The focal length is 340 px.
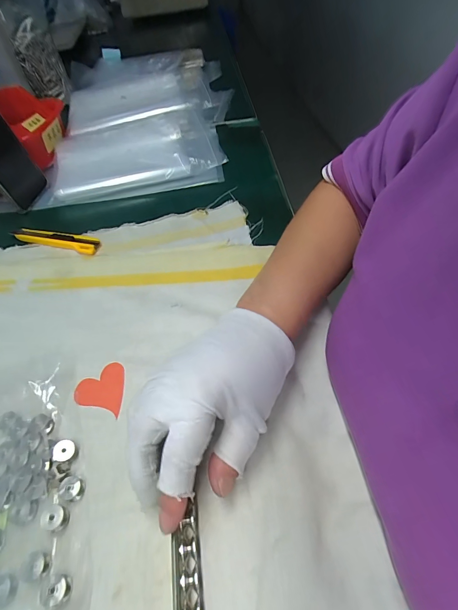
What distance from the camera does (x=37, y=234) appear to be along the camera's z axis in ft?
1.377

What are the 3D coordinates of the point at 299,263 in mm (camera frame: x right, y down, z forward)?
(57, -34, 275)

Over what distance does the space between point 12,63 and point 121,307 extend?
64.4 cm

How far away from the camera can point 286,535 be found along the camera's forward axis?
0.207 m

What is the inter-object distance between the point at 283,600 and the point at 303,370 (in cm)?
14.3

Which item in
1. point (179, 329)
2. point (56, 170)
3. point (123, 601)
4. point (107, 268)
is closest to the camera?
point (123, 601)

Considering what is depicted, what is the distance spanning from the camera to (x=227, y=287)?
0.346 m

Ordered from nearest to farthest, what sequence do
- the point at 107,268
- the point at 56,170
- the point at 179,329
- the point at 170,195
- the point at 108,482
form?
1. the point at 108,482
2. the point at 179,329
3. the point at 107,268
4. the point at 170,195
5. the point at 56,170

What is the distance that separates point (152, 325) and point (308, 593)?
0.227m

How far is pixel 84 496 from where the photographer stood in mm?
234

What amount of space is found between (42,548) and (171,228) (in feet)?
1.068

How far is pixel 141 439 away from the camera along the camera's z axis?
0.199 meters

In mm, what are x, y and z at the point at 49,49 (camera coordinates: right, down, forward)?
(-375, -534, 708)

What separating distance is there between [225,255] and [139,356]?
0.145 metres

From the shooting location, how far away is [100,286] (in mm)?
364

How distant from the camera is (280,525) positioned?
211 millimetres

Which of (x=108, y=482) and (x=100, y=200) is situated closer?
(x=108, y=482)

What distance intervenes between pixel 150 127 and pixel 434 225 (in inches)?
19.25

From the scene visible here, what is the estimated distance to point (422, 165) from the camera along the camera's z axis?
20.3 cm

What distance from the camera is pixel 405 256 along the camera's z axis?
0.202 metres

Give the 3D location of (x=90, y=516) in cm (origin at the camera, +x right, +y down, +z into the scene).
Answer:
(-9.2, 14.1, 22.6)

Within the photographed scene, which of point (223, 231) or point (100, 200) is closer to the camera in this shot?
point (223, 231)

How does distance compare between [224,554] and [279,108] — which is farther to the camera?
[279,108]
